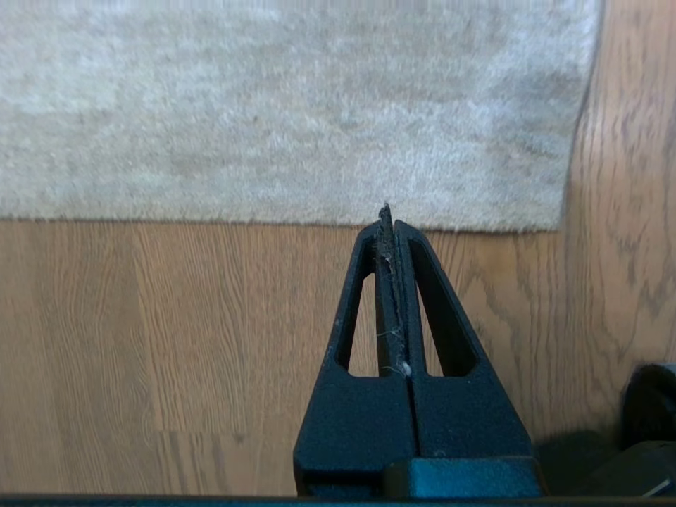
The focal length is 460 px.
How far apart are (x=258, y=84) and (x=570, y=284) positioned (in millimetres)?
413

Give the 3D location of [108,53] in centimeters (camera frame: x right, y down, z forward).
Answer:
(-24.0, -21.0, 48.4)

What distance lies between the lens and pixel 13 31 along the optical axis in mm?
486

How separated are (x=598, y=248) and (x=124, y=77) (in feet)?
1.808

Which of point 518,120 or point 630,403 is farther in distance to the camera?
point 630,403

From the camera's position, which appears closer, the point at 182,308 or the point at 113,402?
the point at 182,308

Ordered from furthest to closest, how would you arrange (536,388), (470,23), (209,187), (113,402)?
(113,402)
(536,388)
(209,187)
(470,23)

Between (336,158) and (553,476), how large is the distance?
482 mm

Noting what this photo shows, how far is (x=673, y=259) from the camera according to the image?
0.502m

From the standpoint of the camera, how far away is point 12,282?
56.8 centimetres

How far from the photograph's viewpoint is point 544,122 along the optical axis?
18.03 inches

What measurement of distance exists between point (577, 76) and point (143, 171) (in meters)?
0.468

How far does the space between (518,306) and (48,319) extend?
0.578 meters

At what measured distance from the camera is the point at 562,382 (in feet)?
1.797

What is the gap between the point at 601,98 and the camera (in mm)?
468

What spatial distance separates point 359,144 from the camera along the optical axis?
1.595ft

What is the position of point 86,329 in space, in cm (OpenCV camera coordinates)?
(-31.5, 9.6, 57.7)

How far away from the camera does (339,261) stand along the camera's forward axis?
528 mm

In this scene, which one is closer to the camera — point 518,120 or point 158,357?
point 518,120

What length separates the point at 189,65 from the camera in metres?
0.481

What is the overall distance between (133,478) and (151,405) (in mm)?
122

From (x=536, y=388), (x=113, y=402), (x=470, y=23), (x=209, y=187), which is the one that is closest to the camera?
(x=470, y=23)

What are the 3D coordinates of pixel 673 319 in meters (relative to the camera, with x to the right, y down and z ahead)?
(0.394, 0.077, 0.519)
